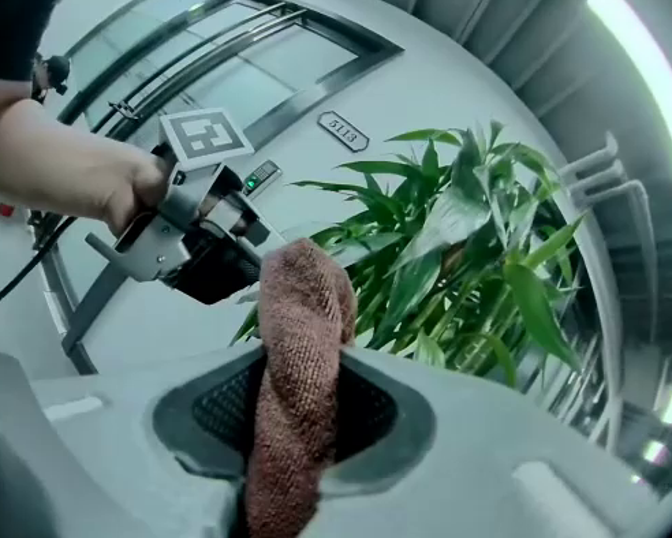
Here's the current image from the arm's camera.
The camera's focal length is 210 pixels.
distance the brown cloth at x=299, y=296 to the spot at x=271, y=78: 1332 millimetres
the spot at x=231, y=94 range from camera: 788 millimetres
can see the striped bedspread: 0
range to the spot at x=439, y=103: 899 millimetres
